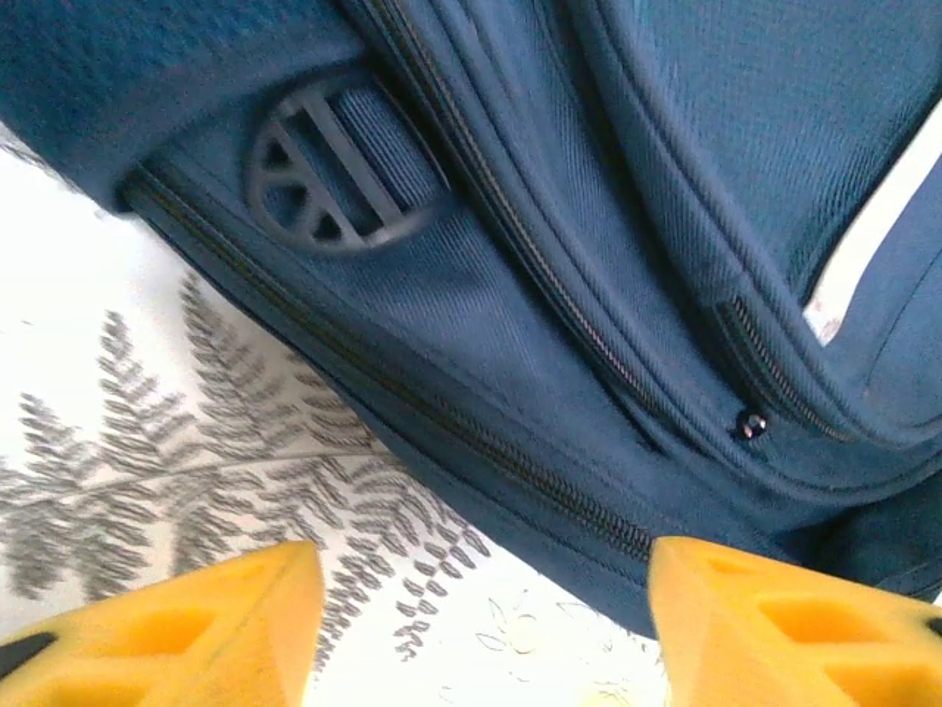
Operator: Should a rope on the black plastic buckle be pulled leftwards to centre it in the frame?
Robot: no
Operator: Relative to the black plastic buckle, is the camera's pointing error a leftward one?
Robot: no
